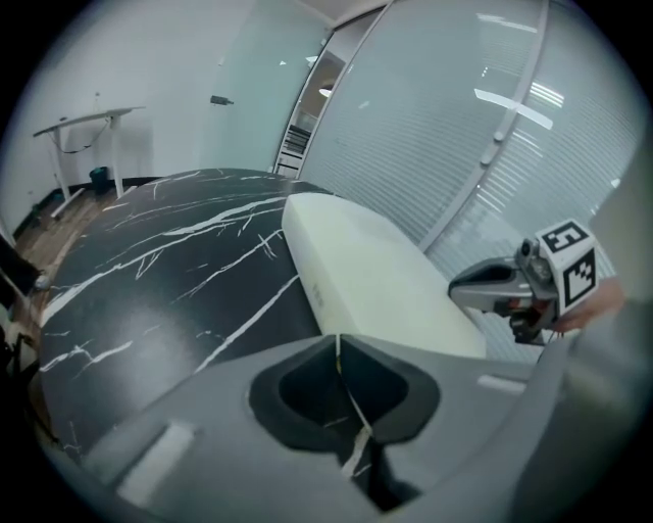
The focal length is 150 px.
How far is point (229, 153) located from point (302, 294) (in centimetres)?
208.0

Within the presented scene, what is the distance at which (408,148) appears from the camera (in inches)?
20.23

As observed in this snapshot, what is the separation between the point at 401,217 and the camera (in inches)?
22.93

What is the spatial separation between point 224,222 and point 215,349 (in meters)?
0.193

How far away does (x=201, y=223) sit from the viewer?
19.2cm

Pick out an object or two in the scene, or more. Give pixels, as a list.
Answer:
- box [378, 275]

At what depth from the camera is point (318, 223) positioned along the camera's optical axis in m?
0.161

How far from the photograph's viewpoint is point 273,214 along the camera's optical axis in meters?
0.291

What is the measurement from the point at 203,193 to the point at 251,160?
1.860 meters

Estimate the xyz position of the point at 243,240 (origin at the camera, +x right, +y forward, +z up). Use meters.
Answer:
(-0.129, 0.205, 0.027)

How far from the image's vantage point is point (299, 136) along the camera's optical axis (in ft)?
6.077

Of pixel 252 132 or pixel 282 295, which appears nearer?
pixel 282 295

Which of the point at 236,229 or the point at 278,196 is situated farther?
the point at 278,196

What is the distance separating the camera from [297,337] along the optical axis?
141 millimetres

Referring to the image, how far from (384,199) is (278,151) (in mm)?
1772

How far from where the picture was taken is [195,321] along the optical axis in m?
0.107

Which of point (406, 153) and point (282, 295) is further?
point (406, 153)

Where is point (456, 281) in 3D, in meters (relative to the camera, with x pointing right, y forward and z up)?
(0.170, 0.177, -0.030)
